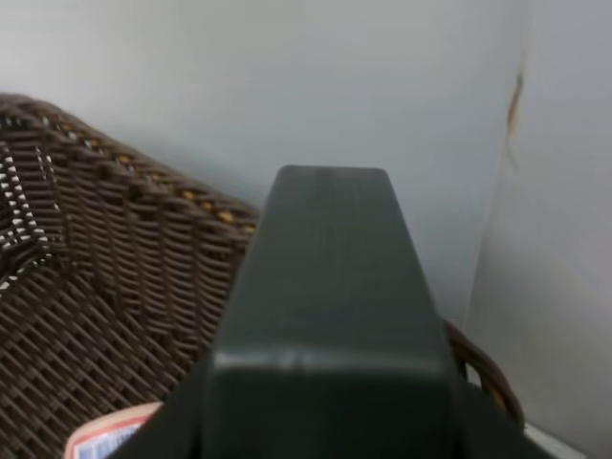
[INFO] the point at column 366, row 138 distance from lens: 253 mm
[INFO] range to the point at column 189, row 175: 333 mm
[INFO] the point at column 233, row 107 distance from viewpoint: 280 mm
